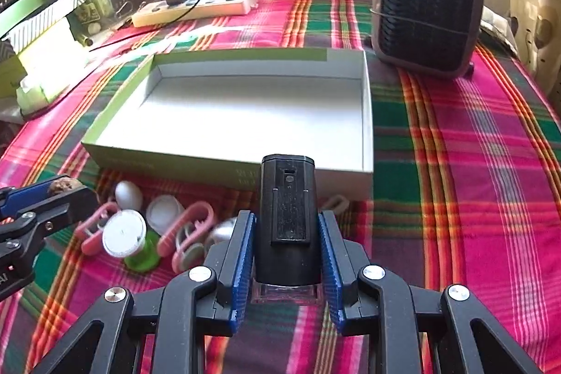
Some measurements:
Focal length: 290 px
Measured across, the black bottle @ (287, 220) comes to 2.4 centimeters.
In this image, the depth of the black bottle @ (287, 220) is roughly 10.7 centimeters.
